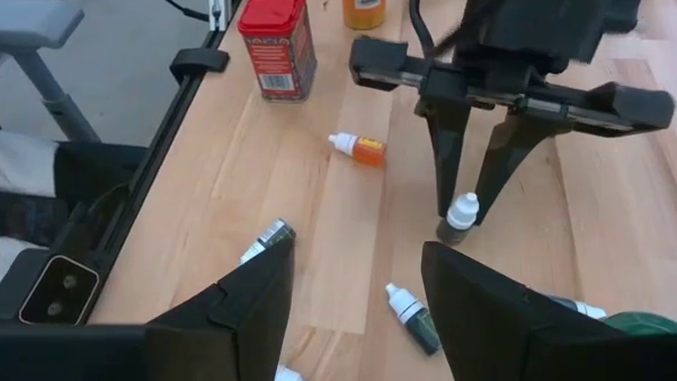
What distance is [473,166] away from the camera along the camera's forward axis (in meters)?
0.297

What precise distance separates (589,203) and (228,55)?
0.358m

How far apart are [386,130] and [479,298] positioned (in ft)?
0.854

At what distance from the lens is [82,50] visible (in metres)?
1.740

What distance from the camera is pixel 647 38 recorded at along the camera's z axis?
0.357 m

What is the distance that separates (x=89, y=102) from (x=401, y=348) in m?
1.786

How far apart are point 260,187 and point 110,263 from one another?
12.6 centimetres

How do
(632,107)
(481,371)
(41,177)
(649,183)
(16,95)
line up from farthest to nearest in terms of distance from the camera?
(16,95) → (41,177) → (649,183) → (632,107) → (481,371)

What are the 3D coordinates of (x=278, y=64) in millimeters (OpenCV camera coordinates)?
(-51, -107, 309)

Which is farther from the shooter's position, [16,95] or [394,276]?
[16,95]

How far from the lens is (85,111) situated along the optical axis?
1.516 m

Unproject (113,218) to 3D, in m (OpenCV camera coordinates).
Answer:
(-0.183, 0.022, 0.292)

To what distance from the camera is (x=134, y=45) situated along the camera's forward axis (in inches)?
67.82

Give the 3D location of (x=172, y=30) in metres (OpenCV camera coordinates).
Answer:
(-0.809, -0.779, 1.759)

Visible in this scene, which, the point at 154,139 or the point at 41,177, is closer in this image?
the point at 154,139

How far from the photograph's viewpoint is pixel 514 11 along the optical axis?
167mm

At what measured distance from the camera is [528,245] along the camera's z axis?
26.0cm

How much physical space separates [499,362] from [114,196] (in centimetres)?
31.5

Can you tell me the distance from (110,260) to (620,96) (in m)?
0.351

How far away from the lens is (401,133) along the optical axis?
31.9 centimetres

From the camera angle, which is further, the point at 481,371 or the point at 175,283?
the point at 175,283

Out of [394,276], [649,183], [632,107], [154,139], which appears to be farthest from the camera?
[154,139]

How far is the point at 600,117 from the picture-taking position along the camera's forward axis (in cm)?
20.7
